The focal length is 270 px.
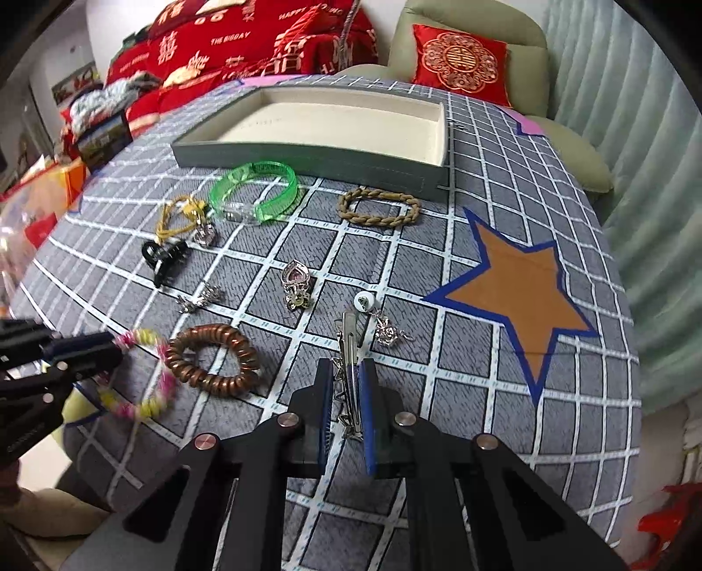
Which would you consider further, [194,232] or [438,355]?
[194,232]

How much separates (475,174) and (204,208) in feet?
0.888

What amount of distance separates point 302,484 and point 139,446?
0.343ft

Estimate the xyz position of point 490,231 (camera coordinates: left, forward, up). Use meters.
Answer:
(-0.122, 0.196, 0.058)

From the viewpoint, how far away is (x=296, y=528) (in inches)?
3.86

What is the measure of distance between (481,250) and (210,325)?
194 millimetres

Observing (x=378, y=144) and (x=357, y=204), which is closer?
(x=357, y=204)

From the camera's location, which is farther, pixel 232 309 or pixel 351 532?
pixel 232 309

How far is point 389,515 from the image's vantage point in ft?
0.335

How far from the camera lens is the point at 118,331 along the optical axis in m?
0.149

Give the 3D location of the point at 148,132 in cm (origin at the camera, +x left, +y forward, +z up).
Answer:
(38.1, 34.5, 32.6)

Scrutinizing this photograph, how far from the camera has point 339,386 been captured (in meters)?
0.127

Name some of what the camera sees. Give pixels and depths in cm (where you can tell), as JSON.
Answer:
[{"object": "white-button earring", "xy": [364, 301], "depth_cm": 15.9}, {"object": "heart-stone pendant", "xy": [296, 281], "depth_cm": 16.4}, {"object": "silver hair clip", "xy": [349, 347], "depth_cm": 13.8}, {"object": "checked cloth", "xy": [571, 439]}]

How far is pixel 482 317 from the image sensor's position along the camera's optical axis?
157 mm

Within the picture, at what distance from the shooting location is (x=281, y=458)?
6.0cm

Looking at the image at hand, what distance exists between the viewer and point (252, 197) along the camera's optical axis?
21.3 centimetres

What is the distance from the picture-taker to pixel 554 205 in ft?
0.755

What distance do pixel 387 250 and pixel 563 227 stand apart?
212mm
